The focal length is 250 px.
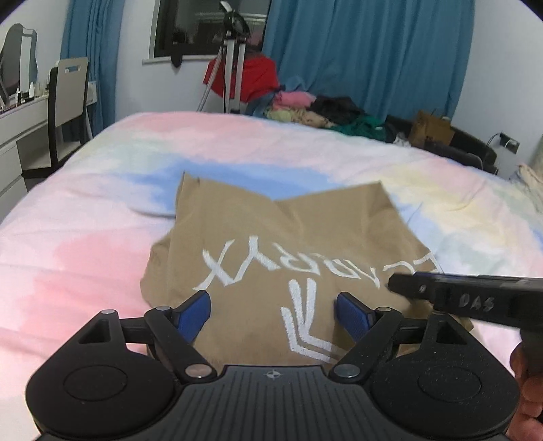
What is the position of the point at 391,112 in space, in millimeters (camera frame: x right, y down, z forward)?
(893, -914, 1574)

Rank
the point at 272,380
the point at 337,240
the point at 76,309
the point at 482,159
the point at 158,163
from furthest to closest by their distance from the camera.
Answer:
the point at 482,159 → the point at 158,163 → the point at 337,240 → the point at 76,309 → the point at 272,380

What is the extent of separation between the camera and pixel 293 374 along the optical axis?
59mm

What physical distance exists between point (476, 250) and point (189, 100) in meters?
1.77

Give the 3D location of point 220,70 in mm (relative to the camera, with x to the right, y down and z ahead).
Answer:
(-265, -834, 1056)

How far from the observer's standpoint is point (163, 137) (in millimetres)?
463

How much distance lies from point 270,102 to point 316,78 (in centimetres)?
41.1

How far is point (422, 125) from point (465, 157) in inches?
19.75

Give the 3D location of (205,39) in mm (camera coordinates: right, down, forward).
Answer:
(-468, -1357, 1310)

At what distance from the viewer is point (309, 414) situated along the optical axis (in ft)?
0.15

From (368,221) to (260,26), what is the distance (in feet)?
5.70

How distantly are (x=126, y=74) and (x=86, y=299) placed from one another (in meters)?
1.90

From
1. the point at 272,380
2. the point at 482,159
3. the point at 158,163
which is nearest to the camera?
the point at 272,380

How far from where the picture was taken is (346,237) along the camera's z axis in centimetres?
26.5

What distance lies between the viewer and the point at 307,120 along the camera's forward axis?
48.23 inches

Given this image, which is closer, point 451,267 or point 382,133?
point 451,267

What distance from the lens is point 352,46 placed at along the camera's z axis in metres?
1.29

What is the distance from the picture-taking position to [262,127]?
612 millimetres

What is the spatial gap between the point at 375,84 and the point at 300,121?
0.79 meters

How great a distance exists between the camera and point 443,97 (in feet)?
4.79

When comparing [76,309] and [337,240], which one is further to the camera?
[337,240]

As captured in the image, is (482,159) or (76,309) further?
(482,159)

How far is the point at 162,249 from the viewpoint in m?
0.22
